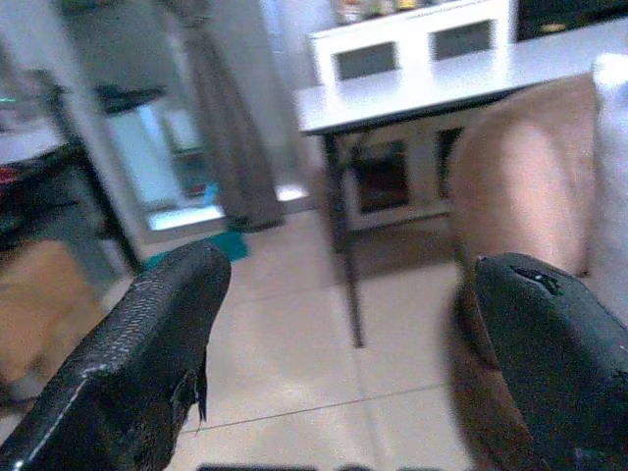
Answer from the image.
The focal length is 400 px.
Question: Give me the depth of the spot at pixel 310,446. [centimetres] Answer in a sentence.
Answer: The z-distance from the camera to the spot at pixel 310,446 is 91.2 centimetres.

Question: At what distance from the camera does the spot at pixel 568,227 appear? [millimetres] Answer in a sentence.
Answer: The estimated depth of the spot at pixel 568,227 from the camera is 721 millimetres.

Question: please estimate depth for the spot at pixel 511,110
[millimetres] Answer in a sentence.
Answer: The camera sees the spot at pixel 511,110 at a depth of 768 millimetres.

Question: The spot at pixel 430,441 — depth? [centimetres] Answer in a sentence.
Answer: The spot at pixel 430,441 has a depth from the camera of 87.6 centimetres.

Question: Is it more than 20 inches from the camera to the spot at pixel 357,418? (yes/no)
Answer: Yes.

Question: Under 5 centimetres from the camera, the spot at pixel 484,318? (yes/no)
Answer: No.

